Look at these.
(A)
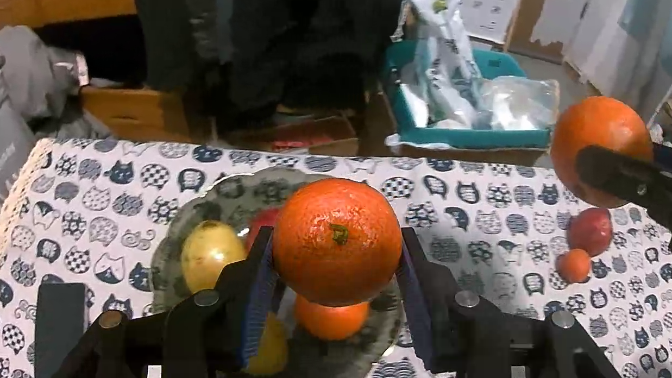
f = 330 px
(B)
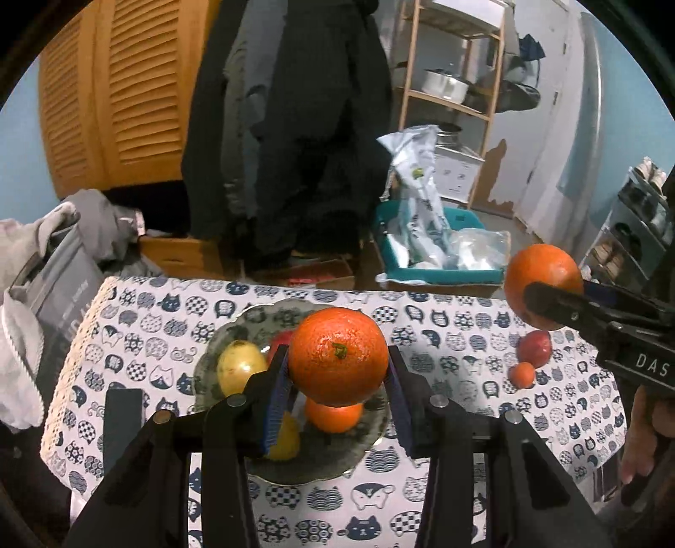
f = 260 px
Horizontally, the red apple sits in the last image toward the right.
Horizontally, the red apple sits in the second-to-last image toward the right.
